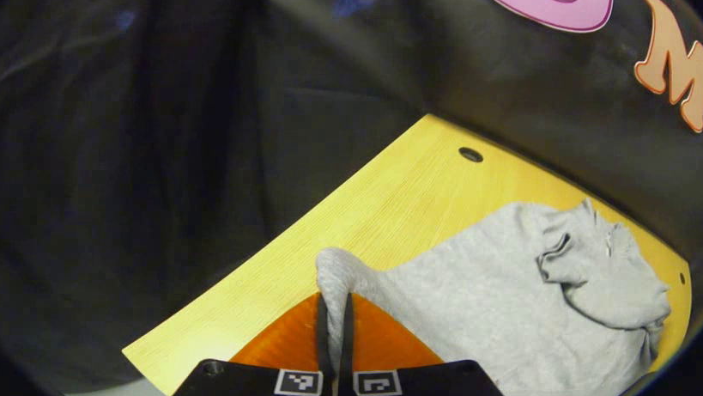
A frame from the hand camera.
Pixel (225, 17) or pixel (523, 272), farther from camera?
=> Pixel (225, 17)
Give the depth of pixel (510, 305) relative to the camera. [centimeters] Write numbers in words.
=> Twenty-three centimetres
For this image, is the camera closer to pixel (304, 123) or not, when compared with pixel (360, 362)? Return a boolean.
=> False
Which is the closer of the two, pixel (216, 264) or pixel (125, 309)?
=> Pixel (125, 309)
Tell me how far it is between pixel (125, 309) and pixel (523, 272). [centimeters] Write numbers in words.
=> Sixty-nine centimetres
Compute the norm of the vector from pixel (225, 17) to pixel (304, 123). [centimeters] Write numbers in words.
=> Thirty-three centimetres
